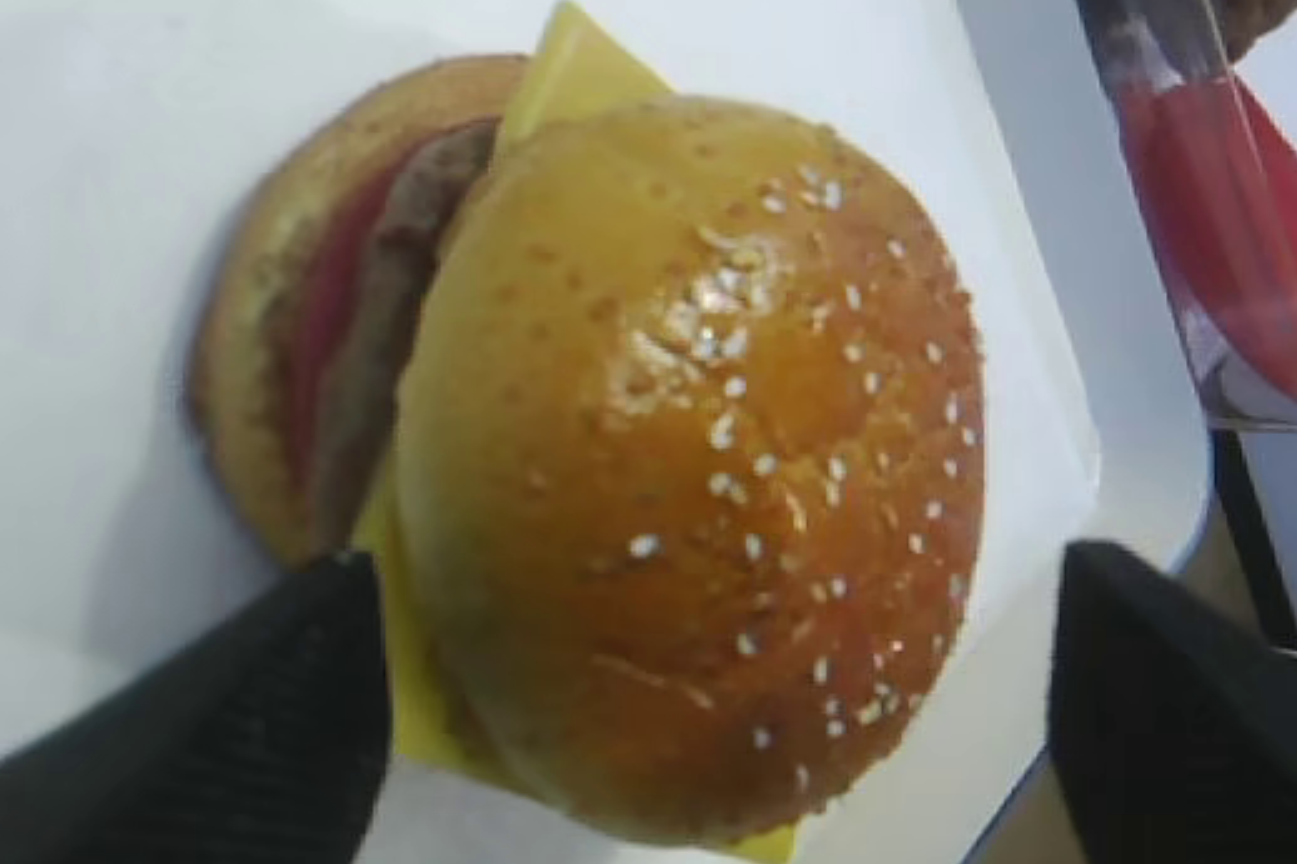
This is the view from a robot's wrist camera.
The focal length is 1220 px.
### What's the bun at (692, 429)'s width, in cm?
About 6.8 centimetres.

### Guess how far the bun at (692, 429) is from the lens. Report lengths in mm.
About 115 millimetres.

